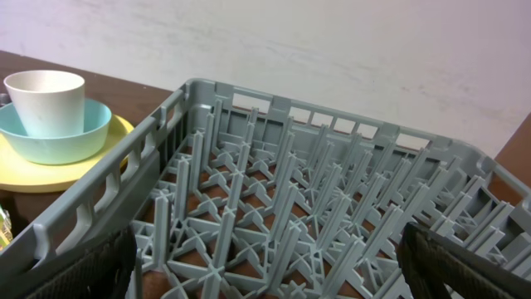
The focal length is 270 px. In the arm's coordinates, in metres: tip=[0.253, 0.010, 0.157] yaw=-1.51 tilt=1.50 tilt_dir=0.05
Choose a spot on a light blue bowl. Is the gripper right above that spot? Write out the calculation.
Light blue bowl: at (56, 149)
Spot straight below the gripper: below the image
Error right in the image ≈ -0.219 m
Error up in the image ≈ 0.197 m
Image right, in the arm's axes = (cos(yaw), sin(yaw)) = (cos(-1.51), sin(-1.51)) = (0.061, -0.998)
Image up, in the arm's axes = (-sin(yaw), cos(yaw)) = (0.998, 0.061)
Move = error right × image right + error up × image up = -0.219 × (0.061, -0.998) + 0.197 × (0.998, 0.061) = (0.183, 0.231) m
Goal = tip + move = (0.253, 0.010) + (0.183, 0.231) = (0.436, 0.241) m
Distance to move = √(0.183² + 0.231²) = 0.295 m
Lined up (within 0.02 m)? 0.295 ≥ 0.02, so no
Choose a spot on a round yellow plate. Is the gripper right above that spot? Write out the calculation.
Round yellow plate: at (26, 177)
Spot straight below the gripper: below the image
Error right in the image ≈ -0.244 m
Error up in the image ≈ 0.177 m
Image right, in the arm's axes = (cos(yaw), sin(yaw)) = (cos(-1.51), sin(-1.51)) = (0.061, -0.998)
Image up, in the arm's axes = (-sin(yaw), cos(yaw)) = (0.998, 0.061)
Move = error right × image right + error up × image up = -0.244 × (0.061, -0.998) + 0.177 × (0.998, 0.061) = (0.162, 0.254) m
Goal = tip + move = (0.253, 0.010) + (0.162, 0.254) = (0.415, 0.264) m
Distance to move = √(0.162² + 0.254²) = 0.301 m
Lined up (within 0.02 m)? 0.301 ≥ 0.02, so no
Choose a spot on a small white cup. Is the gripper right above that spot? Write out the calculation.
Small white cup: at (48, 107)
Spot straight below the gripper: below the image
Error right in the image ≈ -0.237 m
Error up in the image ≈ 0.221 m
Image right, in the arm's axes = (cos(yaw), sin(yaw)) = (cos(-1.51), sin(-1.51)) = (0.061, -0.998)
Image up, in the arm's axes = (-sin(yaw), cos(yaw)) = (0.998, 0.061)
Move = error right × image right + error up × image up = -0.237 × (0.061, -0.998) + 0.221 × (0.998, 0.061) = (0.206, 0.250) m
Goal = tip + move = (0.253, 0.010) + (0.206, 0.250) = (0.459, 0.260) m
Distance to move = √(0.206² + 0.250²) = 0.324 m
Lined up (within 0.02 m)? 0.324 ≥ 0.02, so no
